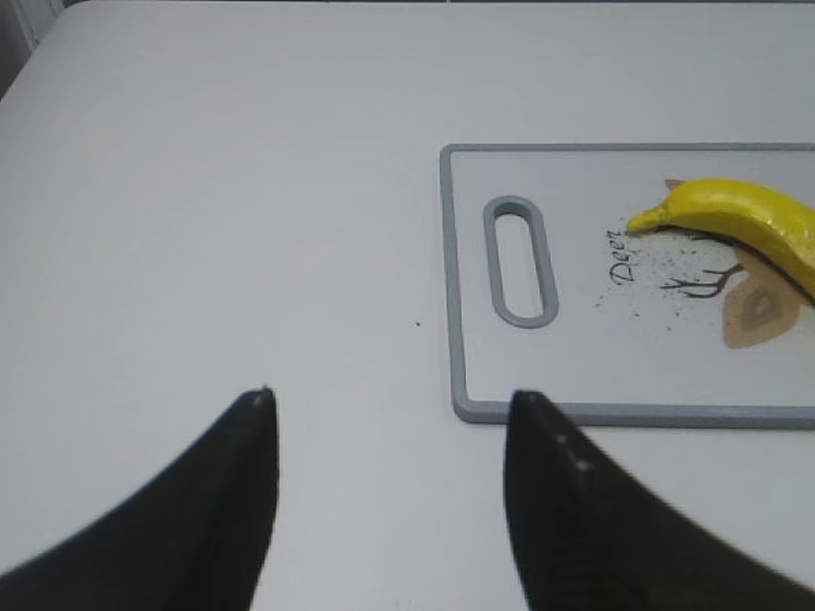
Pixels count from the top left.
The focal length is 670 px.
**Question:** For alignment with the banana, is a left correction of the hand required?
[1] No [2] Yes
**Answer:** [1]

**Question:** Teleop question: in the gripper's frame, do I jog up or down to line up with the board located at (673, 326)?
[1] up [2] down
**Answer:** [2]

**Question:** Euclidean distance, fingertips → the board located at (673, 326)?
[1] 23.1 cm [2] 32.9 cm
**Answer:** [2]

